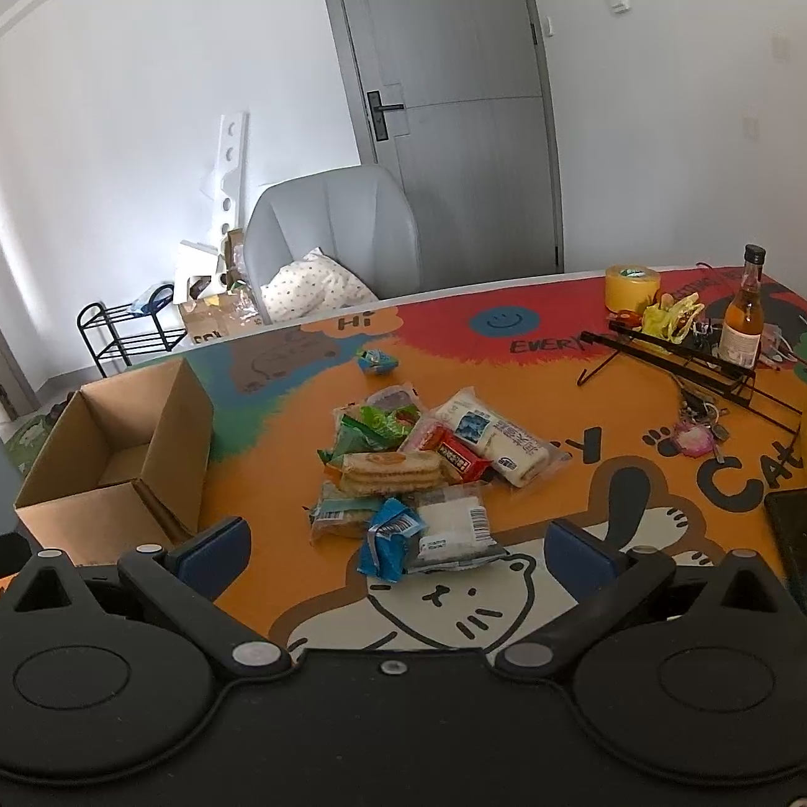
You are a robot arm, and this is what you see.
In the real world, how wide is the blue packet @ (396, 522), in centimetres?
3.2 centimetres.
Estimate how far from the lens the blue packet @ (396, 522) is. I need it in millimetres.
329 millimetres.
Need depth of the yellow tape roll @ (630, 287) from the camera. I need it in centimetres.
54.2 centimetres.
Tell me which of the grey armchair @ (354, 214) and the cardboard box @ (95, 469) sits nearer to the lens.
The cardboard box.
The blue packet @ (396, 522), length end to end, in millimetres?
58 millimetres.
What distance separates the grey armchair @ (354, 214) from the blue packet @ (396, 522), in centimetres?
104.2 centimetres.
